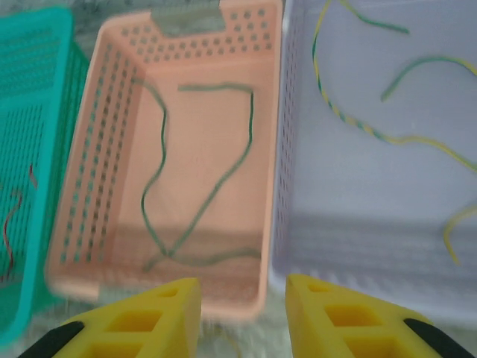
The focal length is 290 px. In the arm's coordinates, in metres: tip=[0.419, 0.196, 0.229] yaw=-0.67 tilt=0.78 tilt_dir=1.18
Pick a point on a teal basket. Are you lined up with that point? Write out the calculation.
Teal basket: at (43, 66)
Where the gripper would land if it went straight down: (299, 276)
Gap right in the image: about -0.315 m
Gap up in the image: about 0.276 m
Image right, in the arm's axes = (cos(yaw), sin(yaw)) = (cos(-0.67), sin(-0.67)) = (0.784, -0.621)
Image up, in the arm's axes = (-sin(yaw), cos(yaw)) = (0.621, 0.784)
Move = gap right * image right + gap up * image up = -0.315 * (0.784, -0.621) + 0.276 * (0.621, 0.784) = (-0.076, 0.412) m
New position = tip + move = (0.419, 0.196) + (-0.076, 0.412) = (0.343, 0.608) m
Length of the move = sqrt((-0.076)^2 + 0.412^2) = 0.419 m
Lined up (within 0.02 m)? 0.419 >= 0.02, so no
